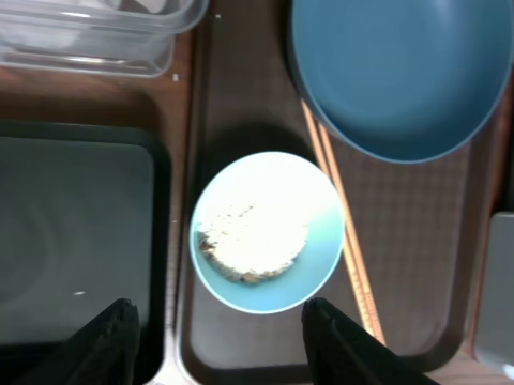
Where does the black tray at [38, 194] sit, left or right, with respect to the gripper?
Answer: left
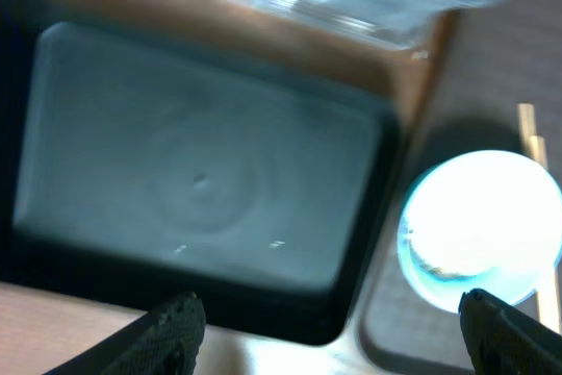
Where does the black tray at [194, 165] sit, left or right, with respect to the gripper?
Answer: left
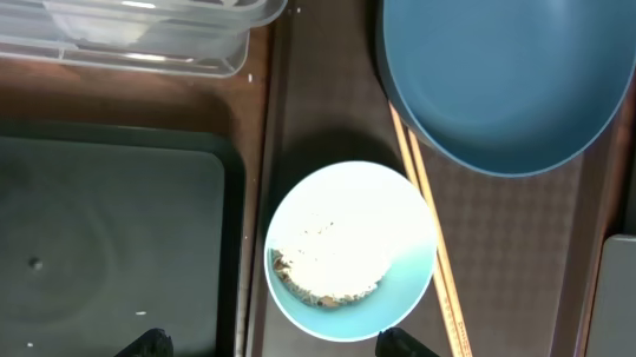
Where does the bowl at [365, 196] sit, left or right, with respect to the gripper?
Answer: right
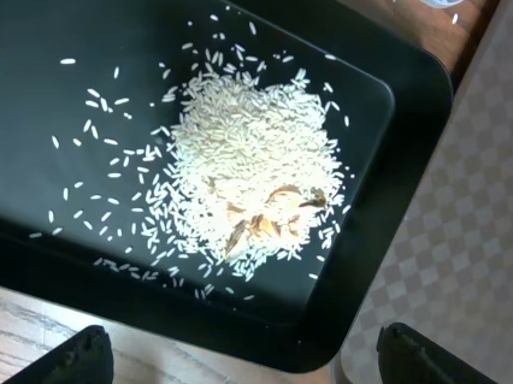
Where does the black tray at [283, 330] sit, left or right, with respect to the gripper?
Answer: right
